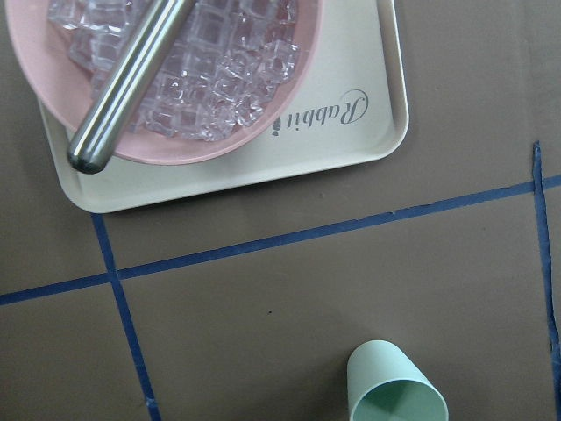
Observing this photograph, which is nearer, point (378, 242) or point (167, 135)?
point (167, 135)

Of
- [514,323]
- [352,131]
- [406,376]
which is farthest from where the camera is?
[514,323]

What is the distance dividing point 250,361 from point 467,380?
21.7 cm

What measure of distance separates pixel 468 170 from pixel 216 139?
0.756 ft

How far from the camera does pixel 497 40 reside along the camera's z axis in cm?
35.1

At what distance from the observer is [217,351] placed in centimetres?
39.8

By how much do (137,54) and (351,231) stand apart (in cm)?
23.2

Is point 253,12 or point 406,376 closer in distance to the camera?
point 253,12

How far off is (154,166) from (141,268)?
3.88 inches

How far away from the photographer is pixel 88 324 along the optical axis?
393mm

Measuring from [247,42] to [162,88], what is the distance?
2.76 inches

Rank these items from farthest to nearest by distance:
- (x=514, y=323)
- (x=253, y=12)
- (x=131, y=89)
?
(x=514, y=323), (x=253, y=12), (x=131, y=89)

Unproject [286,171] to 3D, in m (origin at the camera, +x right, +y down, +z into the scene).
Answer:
(0.005, -0.037, 0.365)

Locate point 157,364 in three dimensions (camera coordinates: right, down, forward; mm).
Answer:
(-121, 150, 400)

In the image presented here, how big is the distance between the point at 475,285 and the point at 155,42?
345 mm

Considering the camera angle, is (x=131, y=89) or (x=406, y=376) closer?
(x=131, y=89)

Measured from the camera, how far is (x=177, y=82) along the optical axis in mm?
297

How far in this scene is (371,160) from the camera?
0.35 m

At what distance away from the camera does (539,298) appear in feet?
1.28

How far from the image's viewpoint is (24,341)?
0.40 metres

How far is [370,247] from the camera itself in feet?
1.25

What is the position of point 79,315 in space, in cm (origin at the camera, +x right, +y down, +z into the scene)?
(-19.3, 9.9, 39.1)

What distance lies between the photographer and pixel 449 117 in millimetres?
362
